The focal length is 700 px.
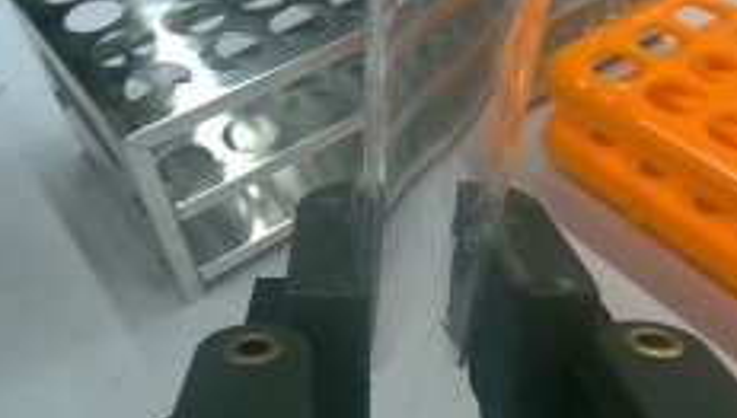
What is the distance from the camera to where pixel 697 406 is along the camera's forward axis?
0.063m

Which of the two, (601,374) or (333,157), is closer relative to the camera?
(601,374)

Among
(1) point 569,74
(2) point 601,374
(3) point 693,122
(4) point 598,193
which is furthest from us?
(4) point 598,193

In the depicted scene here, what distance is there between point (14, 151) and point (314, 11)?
0.157 meters

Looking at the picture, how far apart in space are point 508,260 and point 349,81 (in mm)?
170

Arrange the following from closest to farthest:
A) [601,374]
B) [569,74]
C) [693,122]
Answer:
[601,374] < [693,122] < [569,74]

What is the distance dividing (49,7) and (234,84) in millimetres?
80

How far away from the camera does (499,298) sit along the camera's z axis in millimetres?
80

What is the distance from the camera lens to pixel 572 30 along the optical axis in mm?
275

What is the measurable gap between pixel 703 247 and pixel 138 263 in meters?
0.188

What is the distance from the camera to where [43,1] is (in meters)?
0.230

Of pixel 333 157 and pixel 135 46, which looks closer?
pixel 135 46

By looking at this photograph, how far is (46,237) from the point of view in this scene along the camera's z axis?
0.842 feet

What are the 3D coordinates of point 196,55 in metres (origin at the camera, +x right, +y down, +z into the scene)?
(-0.050, -0.044, 0.204)

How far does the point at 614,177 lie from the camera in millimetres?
232

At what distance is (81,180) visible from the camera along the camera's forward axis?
0.911 feet

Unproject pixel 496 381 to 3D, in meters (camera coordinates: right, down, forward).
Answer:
(0.015, 0.021, 0.083)

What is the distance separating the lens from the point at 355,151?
0.810 ft

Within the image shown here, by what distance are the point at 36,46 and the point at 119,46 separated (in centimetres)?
4.0

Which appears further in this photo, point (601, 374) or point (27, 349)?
point (27, 349)

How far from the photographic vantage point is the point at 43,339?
0.737ft

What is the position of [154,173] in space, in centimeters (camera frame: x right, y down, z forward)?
(-5.9, -1.0, 19.3)
